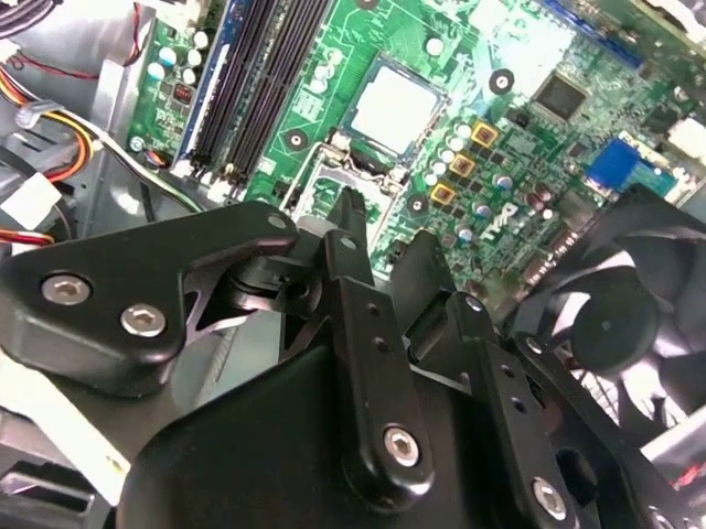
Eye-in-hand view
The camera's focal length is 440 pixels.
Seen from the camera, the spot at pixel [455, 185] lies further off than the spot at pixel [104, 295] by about 16.9 centimeters.
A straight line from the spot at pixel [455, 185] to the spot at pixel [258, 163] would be 10.7 centimeters long.
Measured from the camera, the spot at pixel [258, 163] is 23.4 centimeters away.
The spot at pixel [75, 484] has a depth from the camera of 16.1 centimeters.
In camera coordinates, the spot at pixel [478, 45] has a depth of 20.2 centimeters.
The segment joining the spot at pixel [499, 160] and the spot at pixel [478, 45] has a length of 5.8 centimeters.
